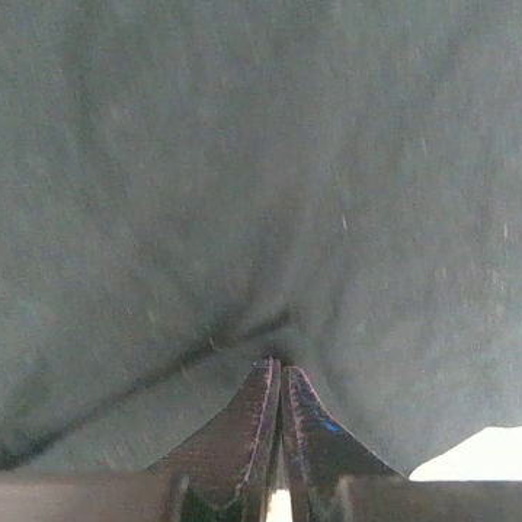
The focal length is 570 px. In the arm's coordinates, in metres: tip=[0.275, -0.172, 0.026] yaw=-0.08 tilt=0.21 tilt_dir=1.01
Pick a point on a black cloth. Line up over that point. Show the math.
Black cloth: pixel (450, 182)
Where the gripper would land: (276, 345)
Offset right in the image ~ 0.040 m
Offset up in the image ~ 0.048 m
Image right, in the arm's axes = (cos(yaw), sin(yaw)) = (cos(-0.08), sin(-0.08)) = (0.997, -0.080)
Image up, in the arm's axes = (-sin(yaw), cos(yaw)) = (0.080, 0.997)
Move = offset right * image right + offset up * image up = 0.040 * (0.997, -0.080) + 0.048 * (0.080, 0.997) = (0.044, 0.045) m
New position = tip + move = (0.275, -0.172) + (0.044, 0.045) = (0.319, -0.127) m
Length of the move = sqrt(0.044**2 + 0.045**2) = 0.063 m
Lined up already (within 0.02 m)? 0.063 >= 0.02, so no
